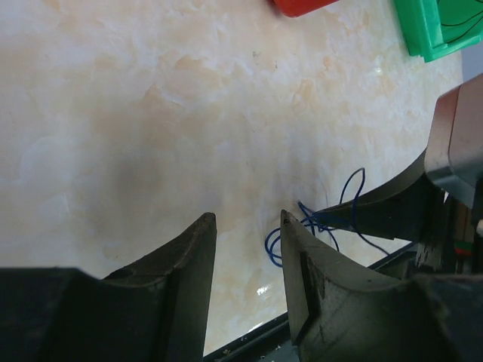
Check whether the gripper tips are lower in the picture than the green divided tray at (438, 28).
Yes.
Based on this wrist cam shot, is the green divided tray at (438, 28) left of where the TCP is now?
no
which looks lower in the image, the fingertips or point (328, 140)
The fingertips are lower in the image.
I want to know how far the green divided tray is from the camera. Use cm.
About 37.5cm from the camera.
